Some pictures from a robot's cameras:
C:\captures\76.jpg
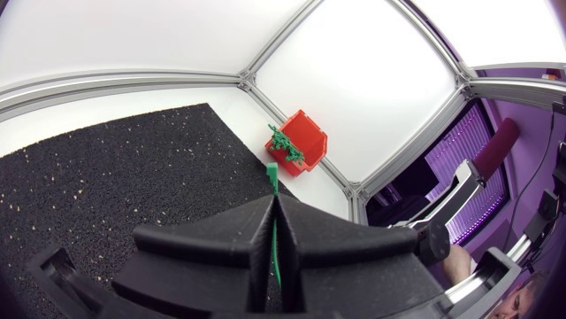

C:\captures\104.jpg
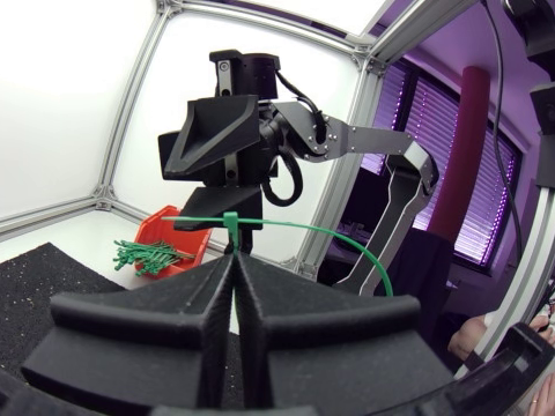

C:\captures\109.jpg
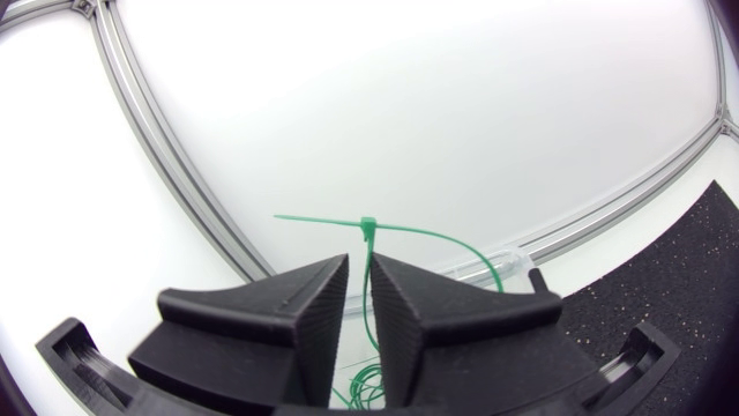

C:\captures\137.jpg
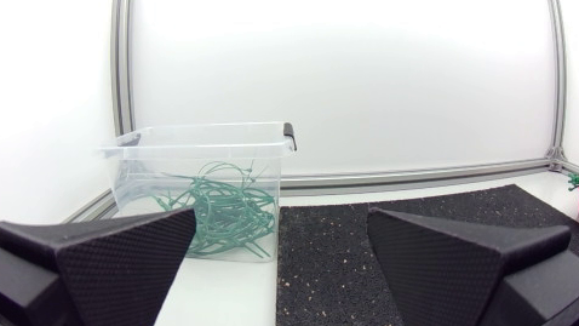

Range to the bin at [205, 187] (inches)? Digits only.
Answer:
12.9
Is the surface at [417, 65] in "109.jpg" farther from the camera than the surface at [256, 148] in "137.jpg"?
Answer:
no
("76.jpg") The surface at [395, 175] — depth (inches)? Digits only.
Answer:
28.9
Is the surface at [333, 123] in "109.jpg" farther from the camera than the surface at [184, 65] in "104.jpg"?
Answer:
no
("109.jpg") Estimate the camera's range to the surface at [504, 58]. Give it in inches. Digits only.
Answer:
9.5
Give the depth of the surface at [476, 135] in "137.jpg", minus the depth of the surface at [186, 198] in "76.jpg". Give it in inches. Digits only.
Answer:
13.9
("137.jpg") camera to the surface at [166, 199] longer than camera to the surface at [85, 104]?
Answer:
no
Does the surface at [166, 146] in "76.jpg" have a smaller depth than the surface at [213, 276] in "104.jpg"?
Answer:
no
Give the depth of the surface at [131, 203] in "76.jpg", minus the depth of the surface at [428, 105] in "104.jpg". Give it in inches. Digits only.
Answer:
-84.5
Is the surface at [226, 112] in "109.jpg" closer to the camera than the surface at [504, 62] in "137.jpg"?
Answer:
yes
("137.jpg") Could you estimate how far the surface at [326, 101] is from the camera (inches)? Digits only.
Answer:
23.6
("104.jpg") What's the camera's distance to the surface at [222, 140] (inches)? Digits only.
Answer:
6.0
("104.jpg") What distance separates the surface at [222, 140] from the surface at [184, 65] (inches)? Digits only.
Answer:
29.4
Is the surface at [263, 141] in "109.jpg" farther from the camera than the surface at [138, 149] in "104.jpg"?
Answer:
no
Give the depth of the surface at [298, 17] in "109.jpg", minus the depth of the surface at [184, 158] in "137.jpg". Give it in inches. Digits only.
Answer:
-2.8
